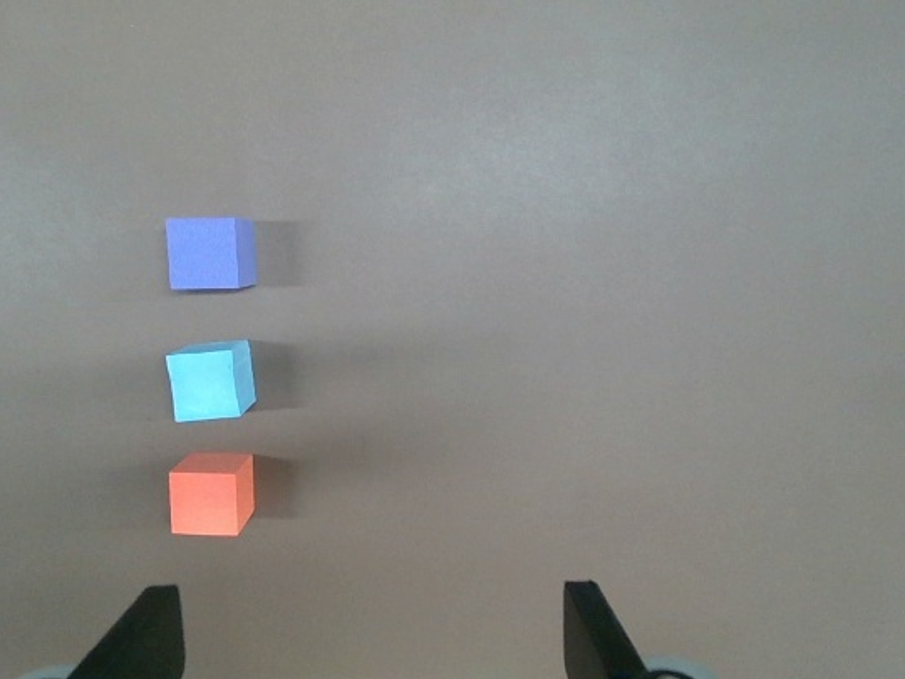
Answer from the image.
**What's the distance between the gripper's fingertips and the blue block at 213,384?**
16.9 inches

